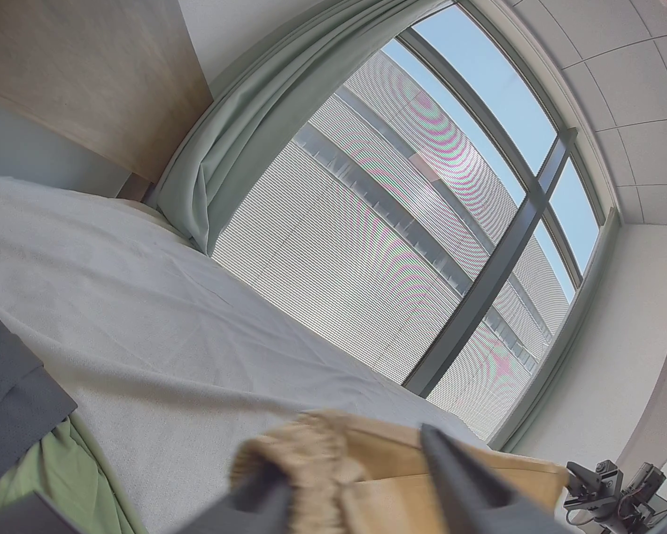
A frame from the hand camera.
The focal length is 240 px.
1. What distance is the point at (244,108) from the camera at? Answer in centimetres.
80.5 cm
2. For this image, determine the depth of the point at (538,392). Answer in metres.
1.289 m
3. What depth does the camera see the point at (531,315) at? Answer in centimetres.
134.2 cm
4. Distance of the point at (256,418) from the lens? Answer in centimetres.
26.3 cm
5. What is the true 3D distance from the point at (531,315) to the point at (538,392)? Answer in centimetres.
64.8 cm
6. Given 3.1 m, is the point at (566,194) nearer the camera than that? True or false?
true
